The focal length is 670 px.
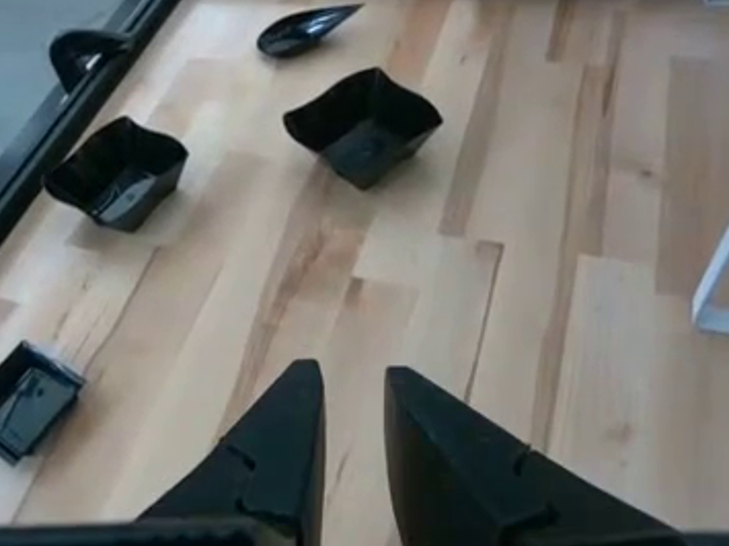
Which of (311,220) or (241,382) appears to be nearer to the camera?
(241,382)

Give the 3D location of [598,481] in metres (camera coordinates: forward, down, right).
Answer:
(0.337, 0.102, 0.113)

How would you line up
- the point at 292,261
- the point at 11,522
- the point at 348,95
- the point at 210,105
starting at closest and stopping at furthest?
the point at 11,522 < the point at 292,261 < the point at 348,95 < the point at 210,105

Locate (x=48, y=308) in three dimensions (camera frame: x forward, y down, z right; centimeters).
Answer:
(43.9, 2.5, -21.9)

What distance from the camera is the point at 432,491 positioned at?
81mm

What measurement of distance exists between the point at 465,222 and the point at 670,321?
0.133 meters

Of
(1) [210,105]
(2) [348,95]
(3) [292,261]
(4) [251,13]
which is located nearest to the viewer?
(3) [292,261]

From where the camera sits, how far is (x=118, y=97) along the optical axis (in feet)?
1.883

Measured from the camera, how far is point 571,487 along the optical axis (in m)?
0.069

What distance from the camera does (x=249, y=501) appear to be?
6.2 cm

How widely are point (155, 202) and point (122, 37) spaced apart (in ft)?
0.662

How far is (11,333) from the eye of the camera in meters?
0.430

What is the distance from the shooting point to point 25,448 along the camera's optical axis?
36.6cm

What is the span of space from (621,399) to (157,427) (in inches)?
10.08

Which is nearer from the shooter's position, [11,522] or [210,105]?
[11,522]

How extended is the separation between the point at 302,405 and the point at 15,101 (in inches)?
95.54

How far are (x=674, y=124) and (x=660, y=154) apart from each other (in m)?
0.032

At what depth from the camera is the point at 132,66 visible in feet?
1.963

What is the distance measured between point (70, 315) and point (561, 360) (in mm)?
312

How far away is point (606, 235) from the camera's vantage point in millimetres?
425

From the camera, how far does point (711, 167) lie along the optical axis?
0.448 meters

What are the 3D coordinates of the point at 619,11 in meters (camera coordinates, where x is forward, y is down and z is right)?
(0.557, -0.211, 0.203)

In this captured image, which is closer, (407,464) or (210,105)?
(407,464)
